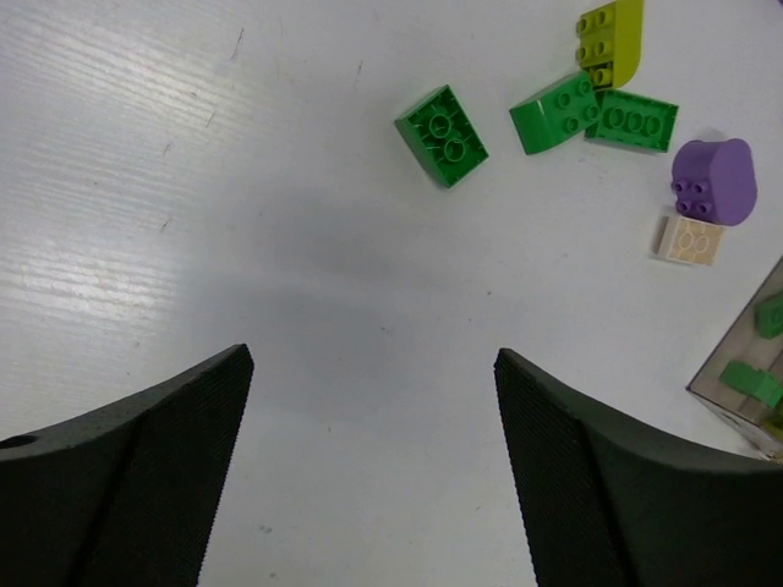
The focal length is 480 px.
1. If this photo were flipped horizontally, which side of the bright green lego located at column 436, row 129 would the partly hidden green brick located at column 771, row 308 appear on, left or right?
Left
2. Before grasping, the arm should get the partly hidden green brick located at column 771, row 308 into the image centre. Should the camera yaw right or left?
Right
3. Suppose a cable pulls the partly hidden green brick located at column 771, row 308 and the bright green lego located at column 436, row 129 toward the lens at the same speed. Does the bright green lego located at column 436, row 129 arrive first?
Yes
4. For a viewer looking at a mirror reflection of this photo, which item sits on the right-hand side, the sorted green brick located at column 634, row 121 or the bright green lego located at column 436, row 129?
The bright green lego
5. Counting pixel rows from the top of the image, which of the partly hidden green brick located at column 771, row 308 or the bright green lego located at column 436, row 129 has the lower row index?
The bright green lego
